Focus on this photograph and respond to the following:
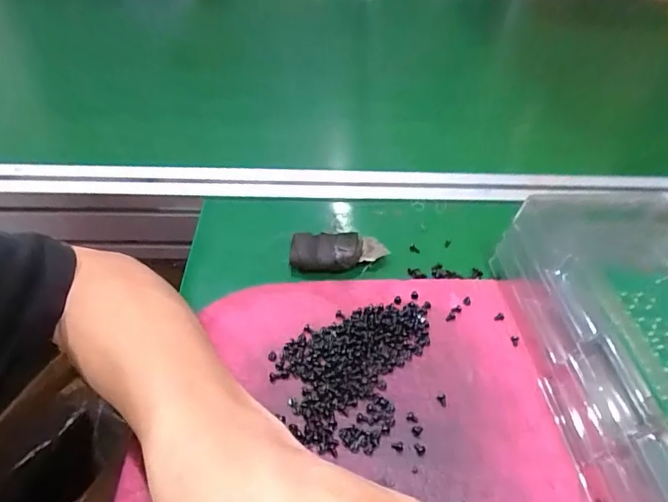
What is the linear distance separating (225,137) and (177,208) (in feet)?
2.189

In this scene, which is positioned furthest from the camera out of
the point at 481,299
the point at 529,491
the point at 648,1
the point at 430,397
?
the point at 648,1

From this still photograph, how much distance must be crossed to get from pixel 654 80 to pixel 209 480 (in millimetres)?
1278

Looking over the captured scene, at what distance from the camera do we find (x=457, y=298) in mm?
324

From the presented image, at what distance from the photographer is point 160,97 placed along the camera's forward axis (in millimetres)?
1199

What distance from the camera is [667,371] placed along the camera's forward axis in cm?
24.9

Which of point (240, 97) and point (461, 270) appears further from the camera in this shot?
point (240, 97)

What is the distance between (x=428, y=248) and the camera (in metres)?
0.371

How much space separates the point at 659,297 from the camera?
0.937 ft

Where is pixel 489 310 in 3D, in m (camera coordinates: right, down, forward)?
(0.107, 0.041, 0.319)

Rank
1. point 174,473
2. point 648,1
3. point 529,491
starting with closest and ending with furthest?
point 174,473, point 529,491, point 648,1

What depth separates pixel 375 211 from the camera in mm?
397

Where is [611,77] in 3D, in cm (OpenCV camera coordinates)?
(62.3, -39.0, 104.5)

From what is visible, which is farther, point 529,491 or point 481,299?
point 481,299

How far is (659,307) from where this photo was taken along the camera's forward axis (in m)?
0.280

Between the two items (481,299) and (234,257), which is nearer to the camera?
(481,299)

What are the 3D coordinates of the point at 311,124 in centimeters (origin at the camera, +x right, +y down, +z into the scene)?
(-3.8, -21.2, 78.2)

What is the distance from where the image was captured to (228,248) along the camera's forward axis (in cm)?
44.0

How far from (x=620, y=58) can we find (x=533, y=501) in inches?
41.53

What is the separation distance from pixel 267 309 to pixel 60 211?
0.254 metres

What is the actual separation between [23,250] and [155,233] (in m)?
0.165

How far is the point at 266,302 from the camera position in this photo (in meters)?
0.314

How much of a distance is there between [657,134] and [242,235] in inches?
49.32
